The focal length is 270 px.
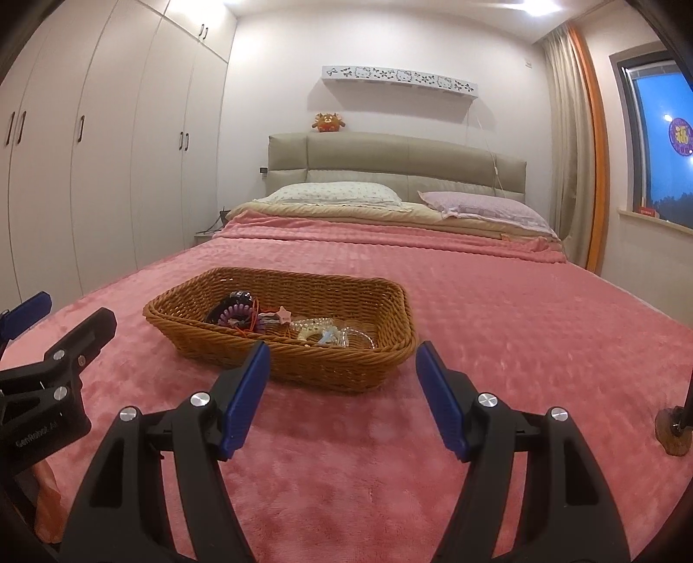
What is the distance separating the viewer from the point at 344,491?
0.451 feet

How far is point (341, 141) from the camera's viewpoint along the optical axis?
5.242ft

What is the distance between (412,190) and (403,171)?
151mm

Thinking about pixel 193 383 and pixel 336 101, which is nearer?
pixel 193 383

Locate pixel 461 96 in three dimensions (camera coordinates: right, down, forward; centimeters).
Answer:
(90.5, -143.9, 156.2)

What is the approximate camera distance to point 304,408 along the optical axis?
8.46 inches

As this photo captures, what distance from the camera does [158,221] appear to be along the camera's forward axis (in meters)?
1.285

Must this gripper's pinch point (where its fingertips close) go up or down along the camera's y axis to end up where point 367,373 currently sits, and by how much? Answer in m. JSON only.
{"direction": "down", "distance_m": 0.039}

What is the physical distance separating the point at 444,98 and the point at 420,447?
219.6cm

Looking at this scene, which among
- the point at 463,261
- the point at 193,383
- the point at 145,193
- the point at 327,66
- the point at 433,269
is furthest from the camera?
the point at 327,66

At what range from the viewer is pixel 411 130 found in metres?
1.693

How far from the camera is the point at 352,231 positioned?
110.5 centimetres

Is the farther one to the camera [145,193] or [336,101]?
[336,101]

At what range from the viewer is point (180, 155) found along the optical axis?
1364mm

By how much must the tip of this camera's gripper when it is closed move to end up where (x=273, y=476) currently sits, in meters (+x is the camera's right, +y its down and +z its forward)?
(-0.050, 0.098, 0.015)

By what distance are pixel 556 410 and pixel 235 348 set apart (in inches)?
9.25

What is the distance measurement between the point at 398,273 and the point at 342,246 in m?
0.328

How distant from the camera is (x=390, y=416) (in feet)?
0.686

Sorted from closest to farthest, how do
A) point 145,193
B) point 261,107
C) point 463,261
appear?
point 463,261, point 145,193, point 261,107

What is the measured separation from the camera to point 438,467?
0.153 metres

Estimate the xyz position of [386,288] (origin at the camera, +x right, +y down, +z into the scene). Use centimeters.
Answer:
(5.6, 0.9, 36.0)

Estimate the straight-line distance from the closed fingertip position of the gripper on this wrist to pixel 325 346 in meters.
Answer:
0.083

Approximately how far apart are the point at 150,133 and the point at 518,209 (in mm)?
2101

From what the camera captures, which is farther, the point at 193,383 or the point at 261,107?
the point at 261,107

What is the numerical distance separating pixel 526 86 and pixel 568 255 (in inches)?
59.43

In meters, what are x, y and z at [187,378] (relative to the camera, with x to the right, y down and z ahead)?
(-0.163, 0.100, 0.230)

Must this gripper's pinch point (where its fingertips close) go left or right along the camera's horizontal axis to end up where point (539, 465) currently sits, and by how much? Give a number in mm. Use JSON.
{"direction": "right", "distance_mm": 58}
